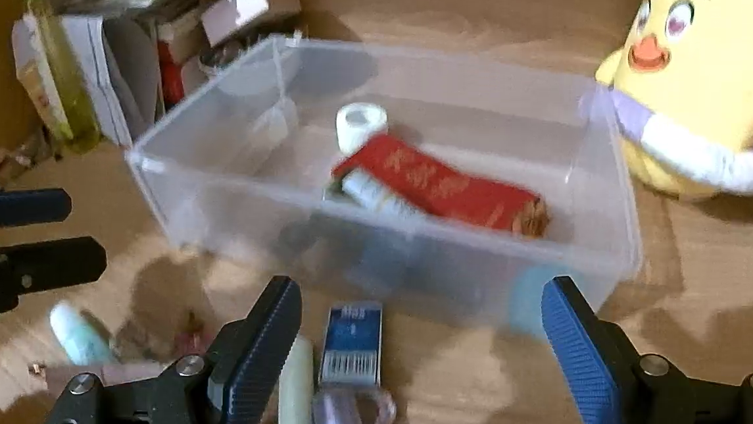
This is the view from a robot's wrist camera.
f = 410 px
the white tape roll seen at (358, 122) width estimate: 0.04 m.
